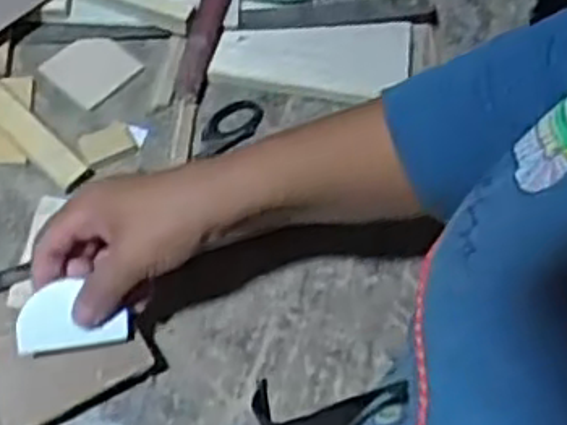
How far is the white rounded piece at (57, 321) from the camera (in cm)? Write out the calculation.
Edges: (15, 329), (129, 312)
Actual size: about 6.6 cm
Apparent size = sqrt((129 - 15)^2 + (329 - 312)^2) = 115 px
Focal length: about 970 px
Distance = focal length * actual size / apparent size = 970 * 6.6 / 115 = 55.7 cm
